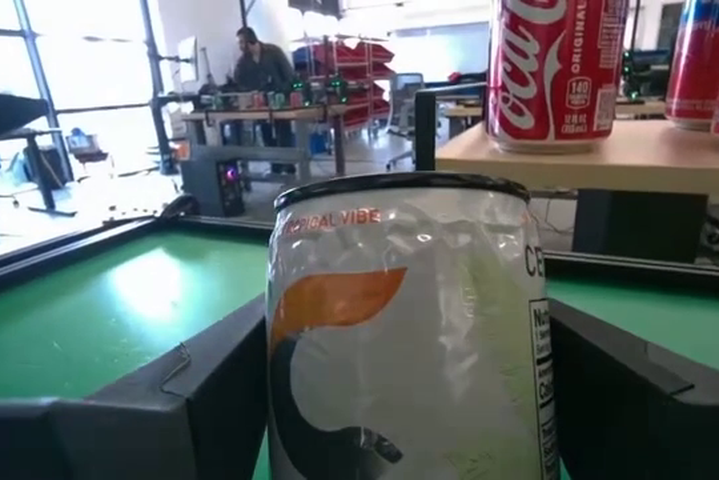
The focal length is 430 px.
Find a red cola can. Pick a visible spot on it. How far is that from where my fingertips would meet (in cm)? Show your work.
Where the fingertips would meet: pixel (413, 313), depth ≈ 10.9 cm
Red cola can: pixel (561, 67), depth ≈ 19.9 cm
Forward = object depth - fingertip depth = 19.9 - 10.9 = 9.0 cm
Right of the fingertips ≈ 7.7 cm
Down from the fingertips ≈ -9.8 cm
Distance = sqrt(forward^2 + right^2 + down^2) = sqrt(9.0^2 + 7.7^2 + (-9.8)^2) = 15.4 cm
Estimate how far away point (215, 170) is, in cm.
308.8
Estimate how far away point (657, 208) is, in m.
2.009
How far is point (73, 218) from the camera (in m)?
3.083
